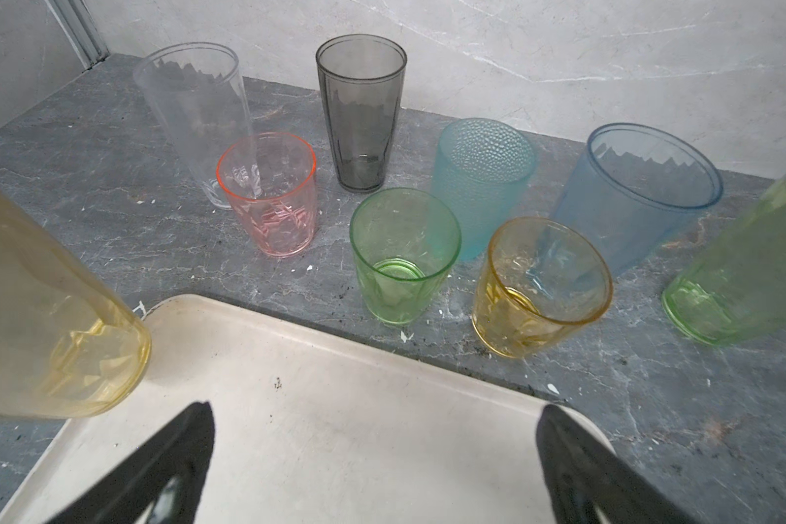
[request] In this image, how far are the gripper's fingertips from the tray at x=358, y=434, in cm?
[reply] approx 17.4 cm
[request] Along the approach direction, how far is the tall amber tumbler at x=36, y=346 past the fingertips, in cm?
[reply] Approximately 4.8 cm.
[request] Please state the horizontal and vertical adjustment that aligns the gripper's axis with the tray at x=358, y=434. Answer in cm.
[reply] In the gripper's own frame, pointing the fingers straight at the tray at x=358, y=434 calls for a shift of 1.6 cm left and 14.7 cm down.
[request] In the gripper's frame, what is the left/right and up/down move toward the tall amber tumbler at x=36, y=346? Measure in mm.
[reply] It's 156 mm left and 23 mm down in the gripper's frame.
